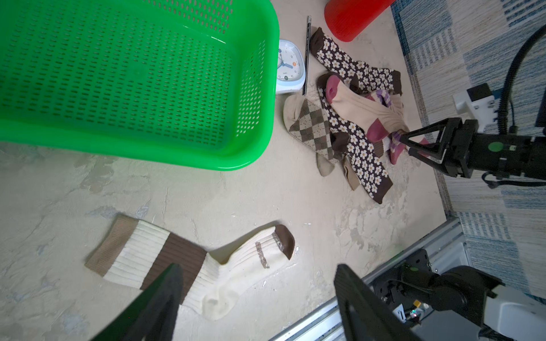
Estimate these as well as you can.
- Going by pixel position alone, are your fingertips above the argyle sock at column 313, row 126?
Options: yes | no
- no
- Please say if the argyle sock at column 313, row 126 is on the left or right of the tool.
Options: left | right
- right
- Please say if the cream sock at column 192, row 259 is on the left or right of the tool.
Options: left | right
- left
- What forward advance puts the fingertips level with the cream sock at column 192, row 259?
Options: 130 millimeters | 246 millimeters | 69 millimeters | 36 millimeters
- 130 millimeters
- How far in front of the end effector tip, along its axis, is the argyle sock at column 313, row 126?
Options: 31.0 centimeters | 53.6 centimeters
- 31.0 centimeters
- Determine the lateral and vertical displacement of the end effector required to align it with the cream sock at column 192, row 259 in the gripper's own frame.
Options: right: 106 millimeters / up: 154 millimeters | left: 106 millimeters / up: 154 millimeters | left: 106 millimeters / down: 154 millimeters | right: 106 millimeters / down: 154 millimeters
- left: 106 millimeters / down: 154 millimeters
